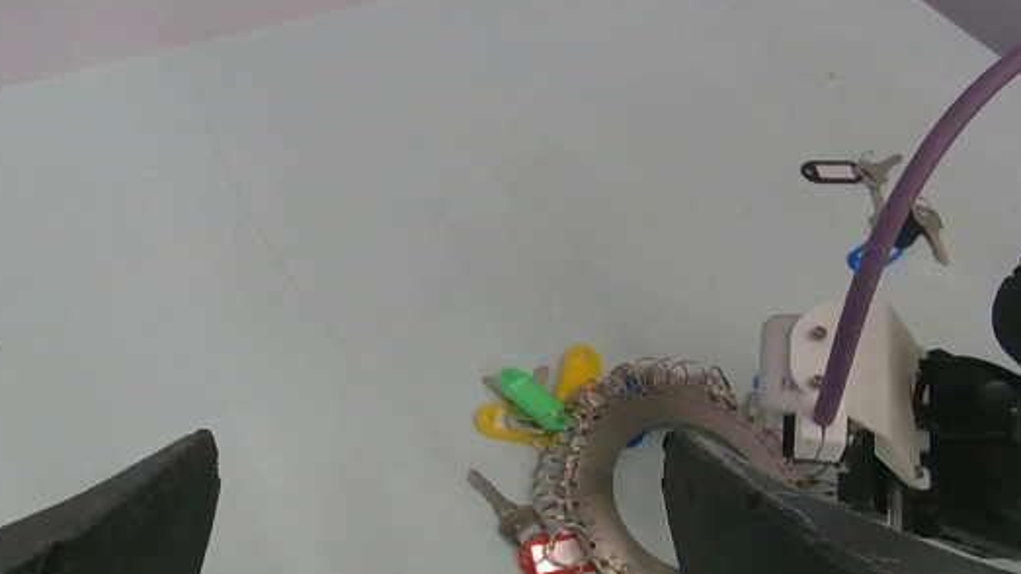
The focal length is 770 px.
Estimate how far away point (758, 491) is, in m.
0.111
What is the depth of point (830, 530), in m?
0.096
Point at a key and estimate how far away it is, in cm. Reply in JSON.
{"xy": [520, 520], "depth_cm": 40.9}
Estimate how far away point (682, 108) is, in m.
0.614
